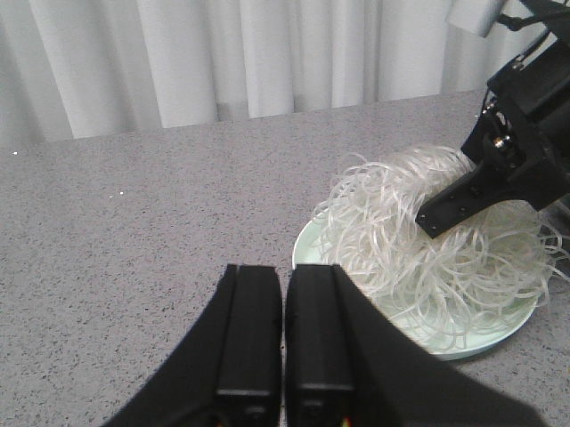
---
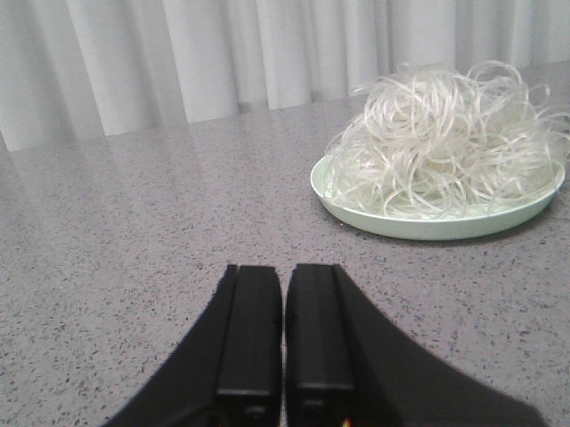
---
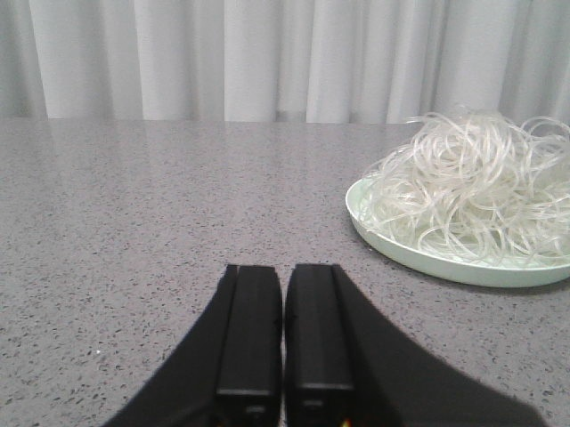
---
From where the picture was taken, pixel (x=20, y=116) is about 73.7 centimetres away.
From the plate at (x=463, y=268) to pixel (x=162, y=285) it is 18.8 centimetres.
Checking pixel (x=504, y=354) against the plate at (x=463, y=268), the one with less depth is pixel (x=504, y=354).
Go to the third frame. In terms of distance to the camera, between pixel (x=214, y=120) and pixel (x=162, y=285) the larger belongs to pixel (x=214, y=120).
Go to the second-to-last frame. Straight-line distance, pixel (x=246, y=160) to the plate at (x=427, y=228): 25.6 centimetres.
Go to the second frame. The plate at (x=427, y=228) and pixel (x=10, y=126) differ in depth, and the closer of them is the plate at (x=427, y=228).
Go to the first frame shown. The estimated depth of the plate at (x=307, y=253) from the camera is 37.5 centimetres.
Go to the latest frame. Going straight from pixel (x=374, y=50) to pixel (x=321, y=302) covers 65.2 centimetres.
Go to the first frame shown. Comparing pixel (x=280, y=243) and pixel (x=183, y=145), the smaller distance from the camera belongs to pixel (x=280, y=243).
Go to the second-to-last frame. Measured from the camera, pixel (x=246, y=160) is 48.4 centimetres away.
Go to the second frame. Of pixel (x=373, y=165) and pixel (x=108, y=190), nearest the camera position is pixel (x=373, y=165).
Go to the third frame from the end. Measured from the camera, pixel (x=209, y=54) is 63.8 centimetres away.
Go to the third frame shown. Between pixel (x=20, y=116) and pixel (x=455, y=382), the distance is 83.3 centimetres.
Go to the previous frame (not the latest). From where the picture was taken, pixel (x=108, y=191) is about 45.8 centimetres away.
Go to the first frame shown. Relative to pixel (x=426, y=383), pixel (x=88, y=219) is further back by 39.9 centimetres.
